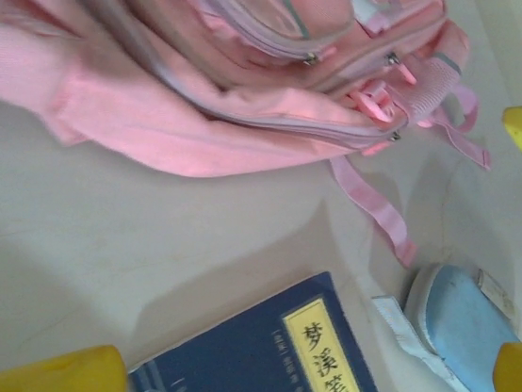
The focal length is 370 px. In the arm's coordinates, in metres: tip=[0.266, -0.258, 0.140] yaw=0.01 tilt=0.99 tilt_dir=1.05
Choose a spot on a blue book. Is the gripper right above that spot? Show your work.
Blue book: at (275, 386)
Spot straight below the gripper: (163, 364)
Gap right in the picture ≈ 0.063 m
Gap up in the picture ≈ -0.013 m
Picture right, in the arm's axes = (cos(yaw), sin(yaw)) = (cos(0.01), sin(0.01)) = (1.000, 0.010)
Picture up, in the arm's axes = (-sin(yaw), cos(yaw)) = (-0.010, 1.000)
Move = gap right · picture right + gap up · picture up = 0.063 · (1.000, 0.010) + (-0.013) · (-0.010, 1.000) = (0.063, -0.012) m
New position = tip + move = (0.266, -0.258) + (0.063, -0.012) = (0.329, -0.270) m
Length of the move = √(0.063² + (-0.012)²) = 0.064 m
Lined up (within 0.02 m)? 0.064 ≥ 0.02, so no
